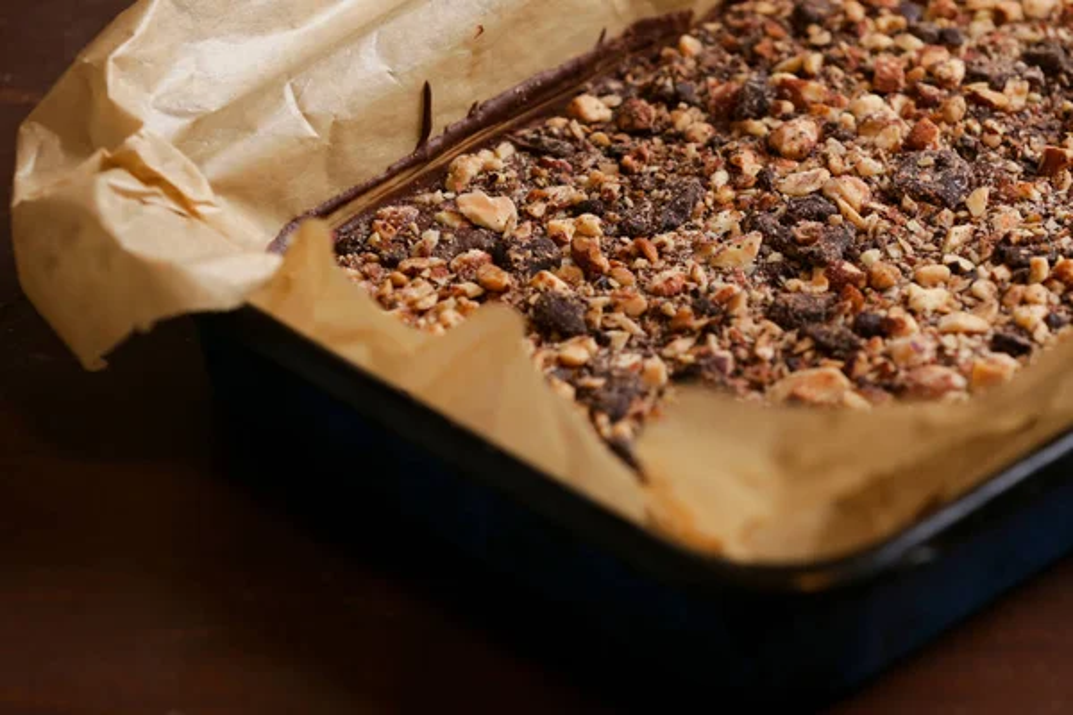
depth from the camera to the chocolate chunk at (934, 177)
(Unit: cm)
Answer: 58
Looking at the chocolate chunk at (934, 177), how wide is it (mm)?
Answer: 11
